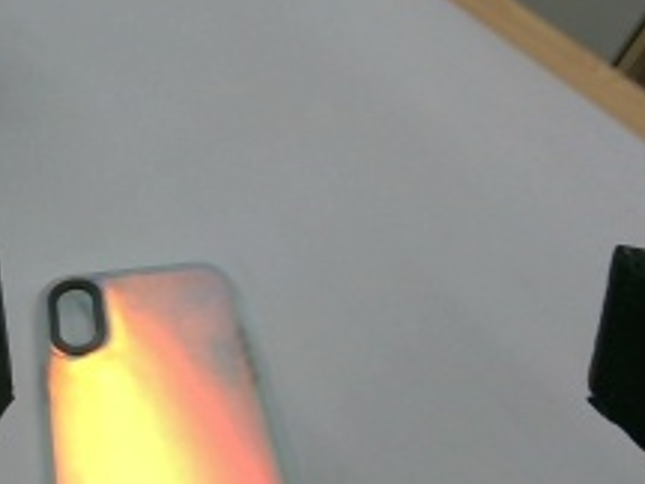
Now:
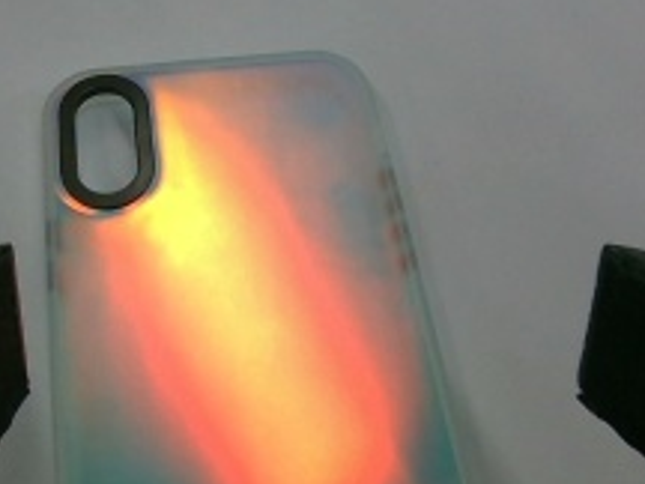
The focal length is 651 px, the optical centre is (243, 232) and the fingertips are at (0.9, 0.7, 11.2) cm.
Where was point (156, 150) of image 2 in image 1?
[106, 321]
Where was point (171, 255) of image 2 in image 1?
[116, 380]
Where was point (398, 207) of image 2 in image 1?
[248, 348]
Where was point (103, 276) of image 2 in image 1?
[74, 393]
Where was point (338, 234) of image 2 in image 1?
[214, 365]
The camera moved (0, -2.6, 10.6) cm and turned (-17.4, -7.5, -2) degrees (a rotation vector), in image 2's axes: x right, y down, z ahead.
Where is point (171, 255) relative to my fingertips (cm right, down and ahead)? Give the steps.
Match in image 1: (116, 380)
Lens distortion: small
Corrected for the turn = (116, 380) rotated by (17.4, 7.5, 2) degrees = (204, 176)
Shift in y = 176 - 255 = -79 px
Pixels from centre = 176 - 232 = -56 px
Depth = (focal length * move down - pixels from centre * move ahead) / shift = (651 * (-2.6) - (-56) * 10.6) / (-79) = (-1692.6 - (-593.6)) / (-79) = -1099 / (-79) = 13.9 cm
Right of the camera = (x - centre x) * depth / focal length = (171 - 243) * 13.9 / 651 = -1.5 cm
Down from the camera = (y - centre y) * depth / focal length = (255 - 232) * 13.9 / 651 = 0.5 cm
From the fingertips = (right, down, depth) - fingertips = (-1.5, 0.5, 13.9) - (0.9, 0.7, 11.2) = (-2.4, -0.2, 2.7) cm
Between the fingers? no
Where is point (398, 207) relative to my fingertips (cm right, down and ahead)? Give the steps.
Match in image 1: (248, 348)
Lens distortion: small
Corrected for the turn = (248, 348) rotated by (17.4, 7.5, 2) degrees = (333, 150)
Shift in x = 333 - 398 = -65 px
Pixels from centre = 333 - 243 = 90 px
Depth = (focal length * move right - pixels from centre * move ahead) / shift = (651 * 0 - 90 * 10.6) / (-65) = (0 - 954) / (-65) = -954 / (-65) = 14.7 cm
Right of the camera = (x - centre x) * depth / focal length = (398 - 243) * 14.7 / 651 = 3.5 cm
Down from the camera = (y - centre y) * depth / focal length = (207 - 232) * 14.7 / 651 = -0.6 cm
From the fingertips = (right, down, depth) - fingertips = (3.5, -0.6, 14.7) - (0.9, 0.7, 11.2) = (2.6, -1.3, 3.5) cm
Between the fingers? no
